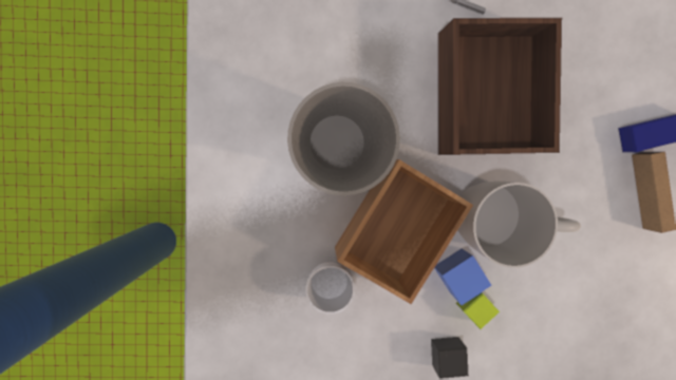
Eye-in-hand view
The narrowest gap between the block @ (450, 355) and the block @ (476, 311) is 2.1 cm.
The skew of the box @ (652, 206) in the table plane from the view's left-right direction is 78 degrees.
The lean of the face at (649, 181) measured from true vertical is 2 degrees.
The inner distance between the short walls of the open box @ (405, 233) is 9.7 cm.
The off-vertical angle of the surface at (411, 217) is 90 degrees.
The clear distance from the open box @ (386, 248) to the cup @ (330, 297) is 0.8 cm.
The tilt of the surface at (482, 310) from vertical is 90 degrees.
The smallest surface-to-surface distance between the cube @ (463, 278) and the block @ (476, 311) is 0.6 cm.
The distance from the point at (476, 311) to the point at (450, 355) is 5.0 cm.
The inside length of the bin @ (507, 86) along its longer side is 11.0 cm.
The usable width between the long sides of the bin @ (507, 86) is 8.8 cm.
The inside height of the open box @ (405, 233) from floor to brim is 5.8 cm.
